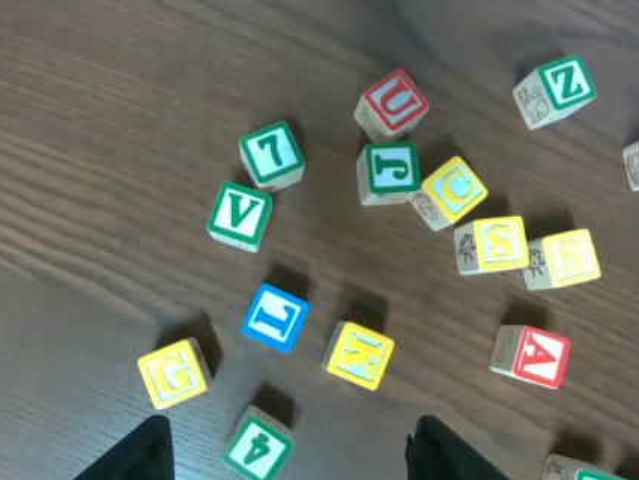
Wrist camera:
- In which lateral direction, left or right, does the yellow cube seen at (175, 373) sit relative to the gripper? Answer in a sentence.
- The yellow cube seen at (175, 373) is positioned to the gripper's left.
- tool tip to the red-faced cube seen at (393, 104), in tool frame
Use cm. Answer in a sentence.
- Expressed in the hand's own frame, the displacement to the red-faced cube seen at (393, 104) is 6.2 centimeters to the right, 3.4 centimeters up and 23.0 centimeters forward.
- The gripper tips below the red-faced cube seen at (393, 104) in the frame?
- Yes.
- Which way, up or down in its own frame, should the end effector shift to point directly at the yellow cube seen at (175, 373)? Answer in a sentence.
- In the gripper's own frame, the vertical direction toward the yellow cube seen at (175, 373) is down.
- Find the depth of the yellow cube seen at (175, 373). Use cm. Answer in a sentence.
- The estimated depth of the yellow cube seen at (175, 373) from the camera is 26.6 centimeters.
